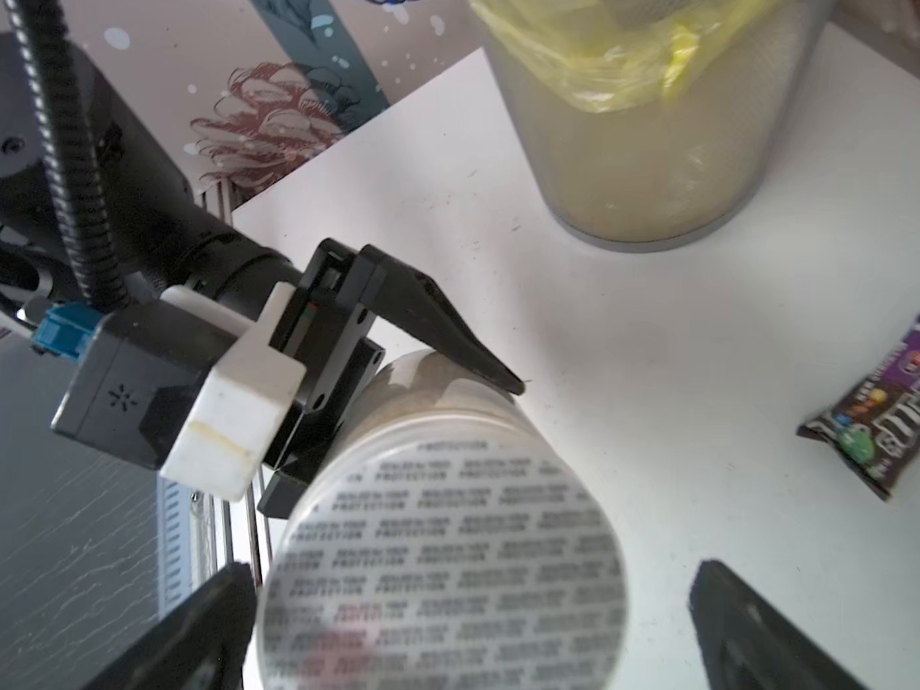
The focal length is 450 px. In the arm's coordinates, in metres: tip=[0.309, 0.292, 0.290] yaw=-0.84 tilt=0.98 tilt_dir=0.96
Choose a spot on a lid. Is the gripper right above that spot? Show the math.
Lid: at (439, 593)
Spot straight below the gripper: (480, 584)
Error right in the image: about -0.009 m
Error up in the image: about -0.001 m
Image right, in the arm's axes = (cos(yaw), sin(yaw)) = (cos(-0.84), sin(-0.84)) = (0.667, -0.745)
Image up, in the arm's axes = (-sin(yaw), cos(yaw)) = (0.745, 0.667)
Move = error right * image right + error up * image up = -0.009 * (0.667, -0.745) + (-0.001) * (0.745, 0.667) = (-0.007, 0.006) m
Goal = tip + move = (0.309, 0.292) + (-0.007, 0.006) = (0.302, 0.298) m
Length of the move = sqrt((-0.007)^2 + 0.006^2) = 0.009 m
Lined up (within 0.02 m)? 0.009 < 0.02, so yes
